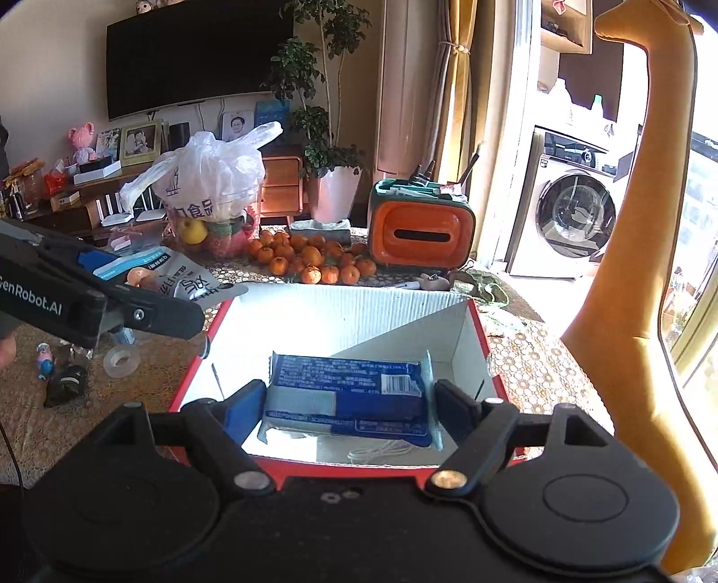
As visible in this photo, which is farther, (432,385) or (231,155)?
(231,155)

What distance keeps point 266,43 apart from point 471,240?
1.66 metres

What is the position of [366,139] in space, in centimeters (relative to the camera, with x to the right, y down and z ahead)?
(7.9, -91.7, 168.7)

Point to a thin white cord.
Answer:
[381,448]

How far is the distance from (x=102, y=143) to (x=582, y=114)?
2.86 m

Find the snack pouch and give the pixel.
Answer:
(180,278)

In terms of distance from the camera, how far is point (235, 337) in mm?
366

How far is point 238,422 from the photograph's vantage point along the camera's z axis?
4.07 inches

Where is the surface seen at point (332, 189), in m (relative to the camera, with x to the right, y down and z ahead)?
(-0.104, -0.612, 1.692)

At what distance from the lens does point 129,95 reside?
1390 millimetres

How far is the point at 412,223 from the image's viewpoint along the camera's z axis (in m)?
0.56

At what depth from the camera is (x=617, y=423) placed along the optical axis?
426 millimetres

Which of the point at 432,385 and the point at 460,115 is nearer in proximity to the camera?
the point at 432,385

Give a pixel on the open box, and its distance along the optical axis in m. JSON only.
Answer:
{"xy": [359, 310], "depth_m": 0.385}

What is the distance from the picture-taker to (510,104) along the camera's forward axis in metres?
1.15

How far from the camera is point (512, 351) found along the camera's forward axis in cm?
45.0

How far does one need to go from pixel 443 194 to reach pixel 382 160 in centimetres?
118.7

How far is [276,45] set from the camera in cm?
136.5

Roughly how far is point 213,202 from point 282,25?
1.51 m

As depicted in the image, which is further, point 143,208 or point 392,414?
point 143,208
